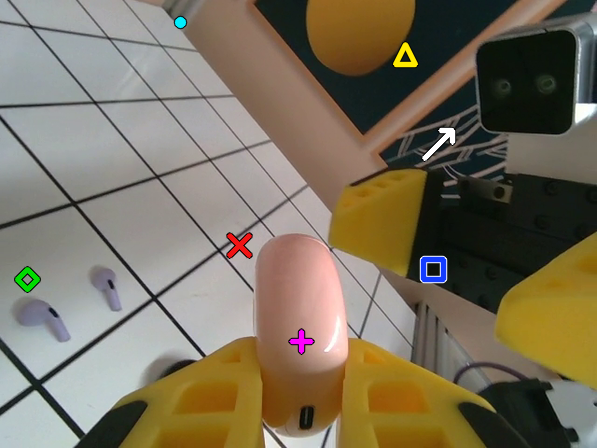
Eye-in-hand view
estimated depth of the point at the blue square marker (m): 0.21
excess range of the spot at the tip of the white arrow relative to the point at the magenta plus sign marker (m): 0.53
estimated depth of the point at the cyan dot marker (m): 0.69
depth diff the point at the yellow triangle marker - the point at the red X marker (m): 0.18
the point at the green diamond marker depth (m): 0.24
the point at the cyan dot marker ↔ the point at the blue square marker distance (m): 0.70
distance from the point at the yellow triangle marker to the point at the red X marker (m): 0.43
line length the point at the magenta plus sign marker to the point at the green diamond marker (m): 0.24
